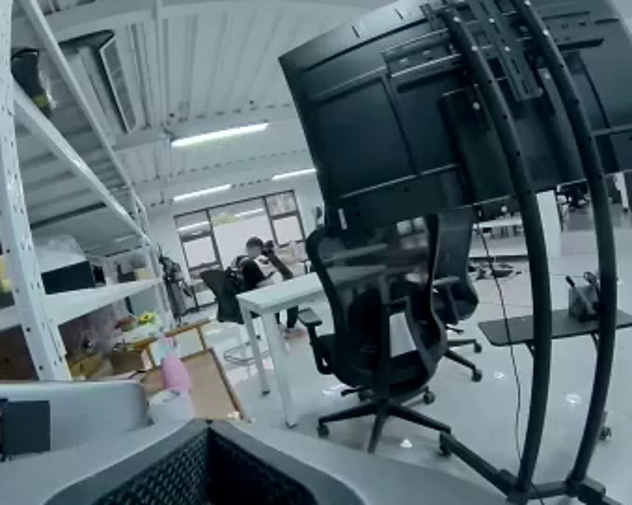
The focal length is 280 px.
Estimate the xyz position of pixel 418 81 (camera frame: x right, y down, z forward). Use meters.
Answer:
(0.300, -0.454, 0.742)

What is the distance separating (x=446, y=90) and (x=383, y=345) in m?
0.838

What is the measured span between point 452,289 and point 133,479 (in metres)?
1.876

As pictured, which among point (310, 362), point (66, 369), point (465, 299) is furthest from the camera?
point (310, 362)

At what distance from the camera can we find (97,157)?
48.99 inches

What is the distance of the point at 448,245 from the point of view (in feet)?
5.850

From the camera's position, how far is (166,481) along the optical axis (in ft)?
0.187

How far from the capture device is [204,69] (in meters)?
2.282

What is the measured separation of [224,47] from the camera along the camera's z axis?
211.6 centimetres

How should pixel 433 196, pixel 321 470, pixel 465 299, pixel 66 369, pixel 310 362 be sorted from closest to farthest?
pixel 321 470
pixel 66 369
pixel 433 196
pixel 465 299
pixel 310 362

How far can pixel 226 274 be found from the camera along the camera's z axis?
260.3 centimetres

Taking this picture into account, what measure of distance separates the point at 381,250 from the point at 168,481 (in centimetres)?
105.4

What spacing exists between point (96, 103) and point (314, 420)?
280.6cm

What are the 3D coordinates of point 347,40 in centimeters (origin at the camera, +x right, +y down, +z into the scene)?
(14.8, -68.6, 85.5)

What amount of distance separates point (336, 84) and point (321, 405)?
64.66 inches

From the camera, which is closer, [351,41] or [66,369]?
[66,369]

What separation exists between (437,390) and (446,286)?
0.600 meters

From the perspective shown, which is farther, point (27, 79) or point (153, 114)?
point (153, 114)

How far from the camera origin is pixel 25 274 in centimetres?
25.5

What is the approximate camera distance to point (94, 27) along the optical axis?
1.079 metres

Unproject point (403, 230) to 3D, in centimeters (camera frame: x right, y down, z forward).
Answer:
(32.2, -8.2, 108.5)

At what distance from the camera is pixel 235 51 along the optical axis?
2.227m

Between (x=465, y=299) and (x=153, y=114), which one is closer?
(x=465, y=299)
